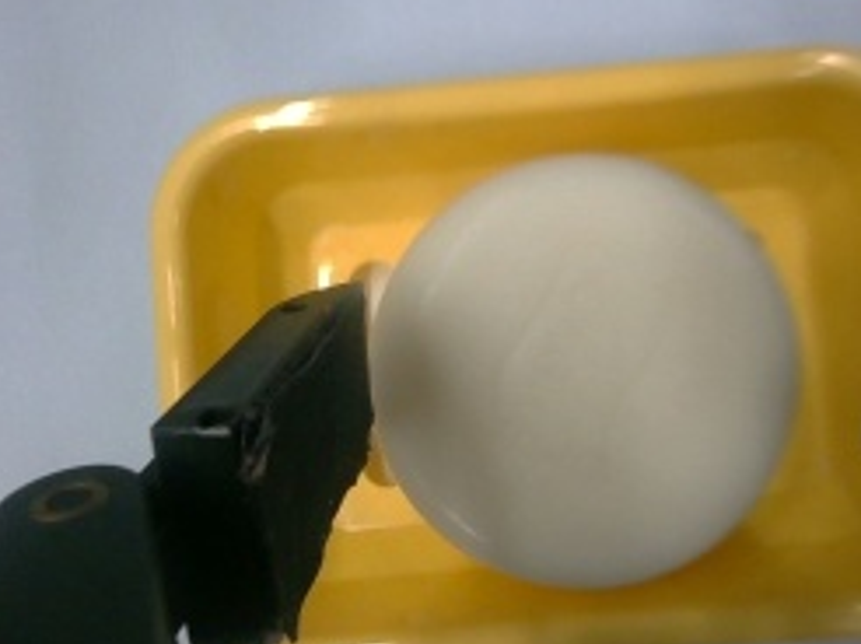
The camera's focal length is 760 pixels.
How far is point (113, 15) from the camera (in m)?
0.163
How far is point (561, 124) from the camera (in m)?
0.128
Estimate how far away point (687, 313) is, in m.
0.110
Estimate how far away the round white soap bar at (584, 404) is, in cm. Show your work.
Physical span ≈ 6.3 cm
Edge pixels: (584, 159), (584, 586)
Span in the image = 586 - 159 = 427 px
Distance = focal length * physical span / span in the image = 760 * 6.3 / 427 = 11.2 cm
